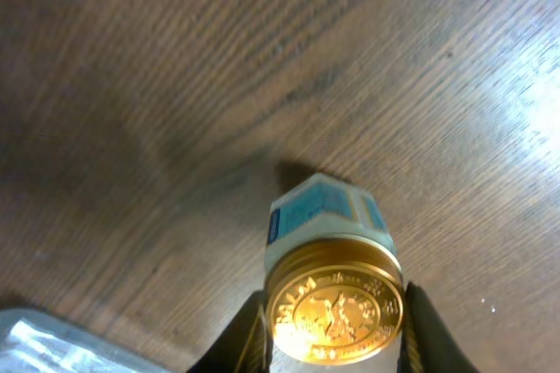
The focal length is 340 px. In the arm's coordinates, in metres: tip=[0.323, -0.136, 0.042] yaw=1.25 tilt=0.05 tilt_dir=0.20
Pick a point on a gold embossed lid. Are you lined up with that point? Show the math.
Gold embossed lid: pixel (333, 283)
Where the gripper would land: (314, 308)
Offset right in the image ~ 0.004 m
Offset up in the image ~ 0.016 m
Image right, in the arm's axes = (cos(yaw), sin(yaw)) = (cos(1.25), sin(1.25)) = (0.315, 0.949)
Image up, in the arm's axes = (-sin(yaw), cos(yaw)) = (-0.949, 0.315)
Move = offset right * image right + offset up * image up = 0.004 * (0.315, 0.949) + 0.016 * (-0.949, 0.315) = (-0.014, 0.009) m
Goal = tip + move = (0.323, -0.136) + (-0.014, 0.009) = (0.309, -0.127) m
Length of the move = sqrt((-0.014)**2 + 0.009**2) = 0.017 m
Lined up (within 0.02 m)? 0.017 < 0.02, so yes
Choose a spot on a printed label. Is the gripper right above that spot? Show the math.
Printed label: pixel (324, 198)
Where the gripper would land: (314, 308)
Offset right in the image ~ 0.003 m
Offset up in the image ~ 0.021 m
Image right, in the arm's axes = (cos(yaw), sin(yaw)) = (cos(1.25), sin(1.25)) = (0.315, 0.949)
Image up, in the arm's axes = (-sin(yaw), cos(yaw)) = (-0.949, 0.315)
Move = offset right * image right + offset up * image up = 0.003 * (0.315, 0.949) + 0.021 * (-0.949, 0.315) = (-0.019, 0.009) m
Goal = tip + move = (0.323, -0.136) + (-0.019, 0.009) = (0.304, -0.127) m
Length of the move = sqrt((-0.019)**2 + 0.009**2) = 0.021 m
Lined up (within 0.02 m)? 0.021 >= 0.02, so no
